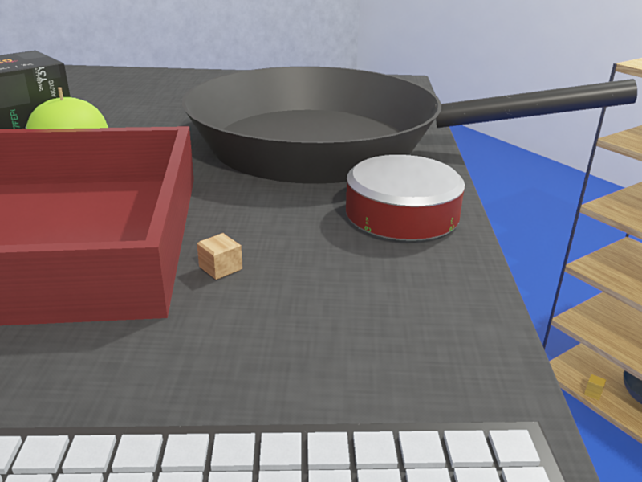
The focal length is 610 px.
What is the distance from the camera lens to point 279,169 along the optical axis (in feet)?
1.643

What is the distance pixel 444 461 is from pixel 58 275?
219 millimetres

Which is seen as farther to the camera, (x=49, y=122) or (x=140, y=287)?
(x=49, y=122)

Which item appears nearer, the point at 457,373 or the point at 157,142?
the point at 457,373

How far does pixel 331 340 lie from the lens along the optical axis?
333 millimetres

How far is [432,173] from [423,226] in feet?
0.162

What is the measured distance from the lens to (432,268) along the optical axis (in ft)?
1.308

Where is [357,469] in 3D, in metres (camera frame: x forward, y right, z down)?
(0.241, 0.014, 0.090)

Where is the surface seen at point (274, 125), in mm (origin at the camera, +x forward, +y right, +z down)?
(626, -48, -118)

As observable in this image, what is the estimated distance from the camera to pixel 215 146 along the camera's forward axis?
1.724ft

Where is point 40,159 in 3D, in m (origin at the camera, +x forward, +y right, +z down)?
(0.485, -0.222, -0.065)

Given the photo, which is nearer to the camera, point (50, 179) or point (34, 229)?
point (34, 229)

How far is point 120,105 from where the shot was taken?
0.688m

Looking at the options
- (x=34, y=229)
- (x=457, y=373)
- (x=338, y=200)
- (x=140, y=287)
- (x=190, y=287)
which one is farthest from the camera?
(x=338, y=200)

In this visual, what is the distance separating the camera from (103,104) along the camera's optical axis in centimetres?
69.2

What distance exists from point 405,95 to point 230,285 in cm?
33.8

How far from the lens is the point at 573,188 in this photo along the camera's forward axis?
107.20 inches

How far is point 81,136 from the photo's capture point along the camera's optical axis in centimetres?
47.9

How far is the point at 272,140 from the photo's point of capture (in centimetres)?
47.3

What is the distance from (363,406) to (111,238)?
0.731 ft

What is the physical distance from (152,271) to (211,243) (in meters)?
0.058

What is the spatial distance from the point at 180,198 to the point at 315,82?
306 mm

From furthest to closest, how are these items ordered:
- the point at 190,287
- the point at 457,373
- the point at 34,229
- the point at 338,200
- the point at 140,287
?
1. the point at 338,200
2. the point at 34,229
3. the point at 190,287
4. the point at 140,287
5. the point at 457,373
